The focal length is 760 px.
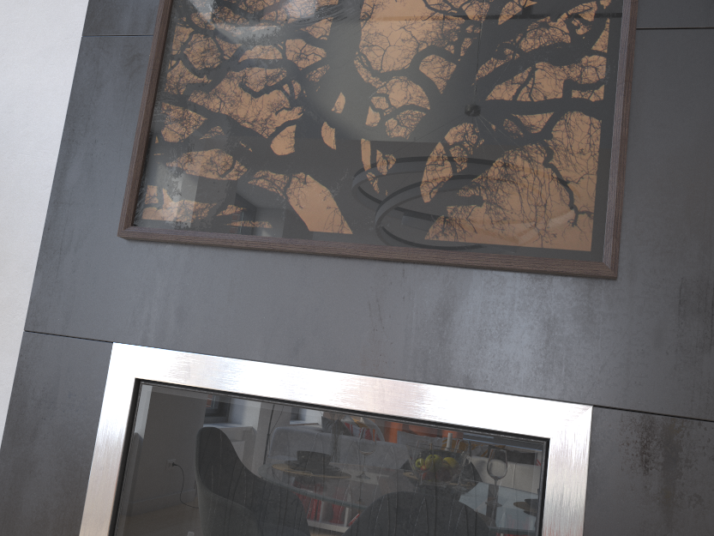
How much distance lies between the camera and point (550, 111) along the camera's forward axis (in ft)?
4.93

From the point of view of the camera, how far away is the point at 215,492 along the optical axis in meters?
1.56

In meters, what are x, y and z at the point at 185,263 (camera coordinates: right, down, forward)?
(-0.38, -0.01, 1.66)

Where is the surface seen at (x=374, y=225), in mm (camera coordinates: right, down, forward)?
(35, -87, 1551)

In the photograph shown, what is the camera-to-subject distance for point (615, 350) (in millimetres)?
1407

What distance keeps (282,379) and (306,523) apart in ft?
0.94

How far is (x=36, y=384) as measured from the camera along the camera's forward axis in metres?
1.70

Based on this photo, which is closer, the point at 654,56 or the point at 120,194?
the point at 654,56

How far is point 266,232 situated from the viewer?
1.61m

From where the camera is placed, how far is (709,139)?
56.4 inches

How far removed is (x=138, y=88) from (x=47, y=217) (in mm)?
374

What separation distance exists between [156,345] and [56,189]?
1.56ft

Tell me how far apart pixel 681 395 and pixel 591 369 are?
16cm

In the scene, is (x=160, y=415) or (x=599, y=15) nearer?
(x=599, y=15)

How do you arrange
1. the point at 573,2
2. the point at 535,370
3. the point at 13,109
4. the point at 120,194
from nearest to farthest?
the point at 535,370 < the point at 573,2 < the point at 120,194 < the point at 13,109

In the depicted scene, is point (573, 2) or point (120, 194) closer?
point (573, 2)

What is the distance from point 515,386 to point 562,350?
0.11 metres

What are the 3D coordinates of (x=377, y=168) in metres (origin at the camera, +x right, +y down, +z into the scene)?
(0.04, -0.21, 1.57)

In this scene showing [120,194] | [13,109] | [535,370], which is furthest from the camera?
[13,109]

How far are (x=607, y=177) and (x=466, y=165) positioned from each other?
265mm

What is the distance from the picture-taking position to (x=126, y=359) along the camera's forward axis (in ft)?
5.42

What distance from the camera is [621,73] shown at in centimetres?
147

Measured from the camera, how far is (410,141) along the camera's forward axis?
1.56 metres
